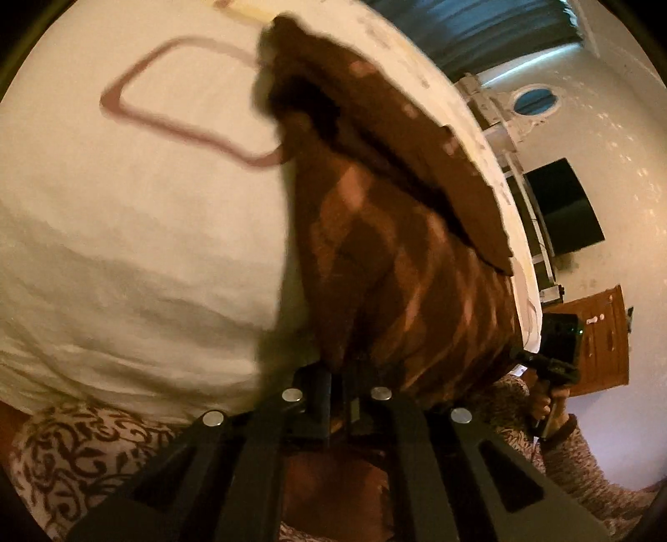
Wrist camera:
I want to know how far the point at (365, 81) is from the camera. 7.2 in
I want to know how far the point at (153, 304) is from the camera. 2.8 in
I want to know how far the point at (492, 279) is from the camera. 9.6 in
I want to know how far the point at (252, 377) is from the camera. 3.6 in
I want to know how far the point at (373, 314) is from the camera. 4.5 in
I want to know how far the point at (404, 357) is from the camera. 5.2 in
